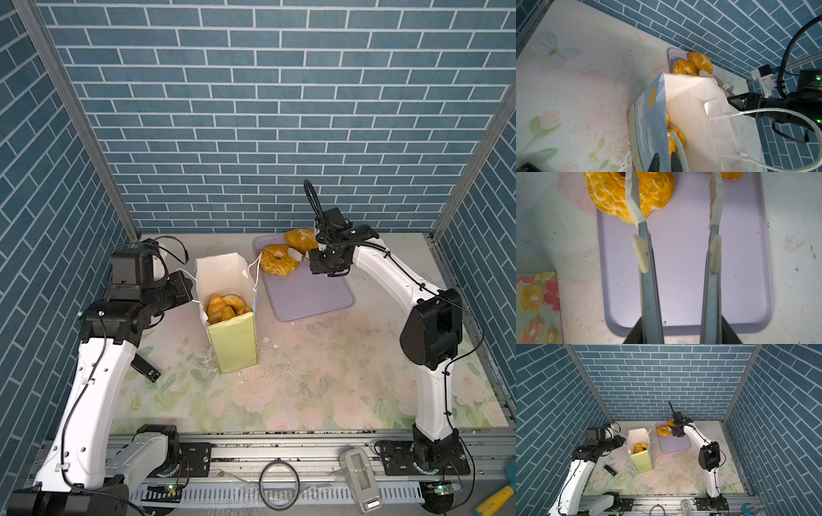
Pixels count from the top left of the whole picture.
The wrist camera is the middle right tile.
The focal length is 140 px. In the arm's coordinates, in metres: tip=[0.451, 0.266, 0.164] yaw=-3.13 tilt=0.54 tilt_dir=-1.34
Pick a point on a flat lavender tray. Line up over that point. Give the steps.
Flat lavender tray: pixel (681, 272)
Spot straight below the gripper: (677, 322)
Gap right in the picture ≈ -0.012 m, after correcting for the viewing angle (in raw pixels, the point is right of the landing spot)
Gap up in the picture ≈ 0.010 m
Picture right, in the arm's axes = (cos(yaw), sin(yaw)) = (cos(-3.13), sin(-3.13)) = (-1.000, -0.012)
Picture up, in the arm's axes = (-sin(yaw), cos(yaw)) = (0.012, -1.000)
Move = gap right × picture right + gap up × picture up = -0.012 × (-1.000, -0.012) + 0.010 × (0.012, -1.000) = (0.012, -0.010) m
Target = tip + move = (0.451, 0.266) + (0.012, -0.010) = (0.463, 0.256) m
Length of the move = √(0.012² + (-0.010)²) = 0.016 m
Lined up to begin with (within 0.02 m)? 0.016 < 0.02, so yes
